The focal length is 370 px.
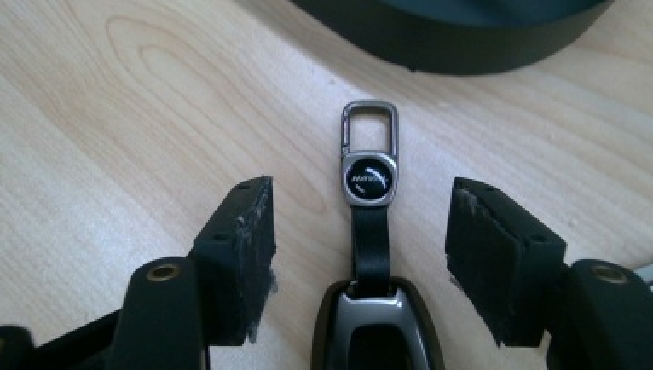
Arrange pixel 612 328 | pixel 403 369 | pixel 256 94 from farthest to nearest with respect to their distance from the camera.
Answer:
pixel 256 94, pixel 403 369, pixel 612 328

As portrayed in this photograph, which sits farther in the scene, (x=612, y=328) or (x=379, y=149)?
(x=379, y=149)

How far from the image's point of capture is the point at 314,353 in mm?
112

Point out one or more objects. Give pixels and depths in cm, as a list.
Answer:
- dark key fob (377, 341): 10.9 cm
- metal clasp (369, 128): 14.4 cm
- tray wall (449, 48): 13.3 cm

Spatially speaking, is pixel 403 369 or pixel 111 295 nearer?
pixel 403 369

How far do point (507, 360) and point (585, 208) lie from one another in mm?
62

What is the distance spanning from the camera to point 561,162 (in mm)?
139

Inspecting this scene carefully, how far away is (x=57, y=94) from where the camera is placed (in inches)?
5.97

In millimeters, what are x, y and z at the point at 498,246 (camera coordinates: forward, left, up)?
(75, -35, -13)

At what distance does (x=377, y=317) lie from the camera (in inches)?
4.35

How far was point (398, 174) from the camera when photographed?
0.132 metres

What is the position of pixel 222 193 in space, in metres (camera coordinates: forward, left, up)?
(0.139, 0.039, -0.003)

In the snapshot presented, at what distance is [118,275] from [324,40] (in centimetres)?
12.0

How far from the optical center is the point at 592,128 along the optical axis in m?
0.142

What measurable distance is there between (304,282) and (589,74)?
0.460 feet

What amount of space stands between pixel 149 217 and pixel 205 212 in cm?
2.1

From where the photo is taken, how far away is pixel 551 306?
0.226ft

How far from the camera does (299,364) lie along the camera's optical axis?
122 millimetres
